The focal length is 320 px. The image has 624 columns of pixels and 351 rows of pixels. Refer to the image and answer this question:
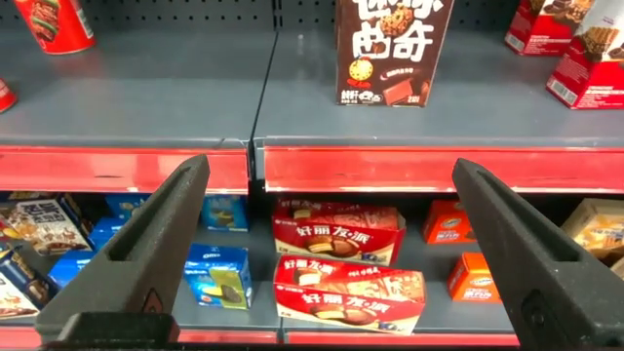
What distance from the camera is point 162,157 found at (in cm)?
28.1

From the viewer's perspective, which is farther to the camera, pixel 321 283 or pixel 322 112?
pixel 321 283

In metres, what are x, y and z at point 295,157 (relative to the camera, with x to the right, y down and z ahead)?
(-0.014, -0.015, 0.281)

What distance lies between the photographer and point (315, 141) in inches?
11.13

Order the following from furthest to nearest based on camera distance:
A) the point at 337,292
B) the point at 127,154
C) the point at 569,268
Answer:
the point at 337,292 → the point at 127,154 → the point at 569,268

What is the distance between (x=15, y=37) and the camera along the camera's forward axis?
1.559 feet

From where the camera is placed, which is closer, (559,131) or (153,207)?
(153,207)

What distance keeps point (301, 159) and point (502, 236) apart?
8.00 inches

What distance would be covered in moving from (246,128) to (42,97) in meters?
0.239

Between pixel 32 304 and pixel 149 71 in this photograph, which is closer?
pixel 149 71

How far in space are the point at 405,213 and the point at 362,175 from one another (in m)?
0.499

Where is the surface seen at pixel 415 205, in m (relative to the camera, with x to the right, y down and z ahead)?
(0.249, 0.072, 0.763)

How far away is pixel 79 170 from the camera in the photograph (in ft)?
0.937

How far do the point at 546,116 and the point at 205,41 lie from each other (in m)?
0.436

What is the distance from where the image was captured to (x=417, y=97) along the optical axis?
31.9 centimetres

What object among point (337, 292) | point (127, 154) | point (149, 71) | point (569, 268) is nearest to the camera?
point (569, 268)

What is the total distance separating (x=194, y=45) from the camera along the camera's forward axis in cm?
45.6

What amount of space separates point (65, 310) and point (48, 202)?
2.261 ft

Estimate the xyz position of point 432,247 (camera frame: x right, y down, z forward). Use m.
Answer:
(0.258, 0.154, 0.683)

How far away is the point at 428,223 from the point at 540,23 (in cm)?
41.3

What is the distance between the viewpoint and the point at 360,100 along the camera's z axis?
1.058 ft

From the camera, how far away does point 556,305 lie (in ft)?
0.231

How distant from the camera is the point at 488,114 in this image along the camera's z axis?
312 millimetres
